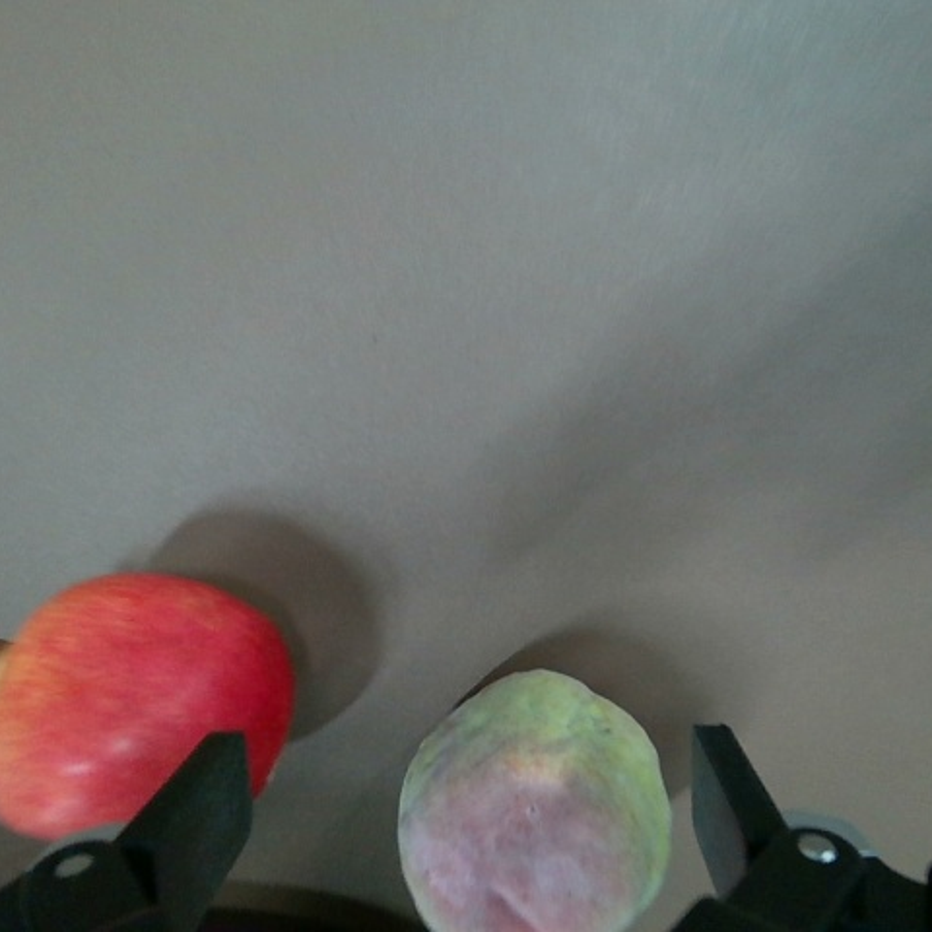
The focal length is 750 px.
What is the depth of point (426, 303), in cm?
22.0
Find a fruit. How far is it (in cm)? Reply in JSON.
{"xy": [536, 814], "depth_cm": 17.4}
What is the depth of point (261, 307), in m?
0.223
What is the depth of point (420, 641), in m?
0.238
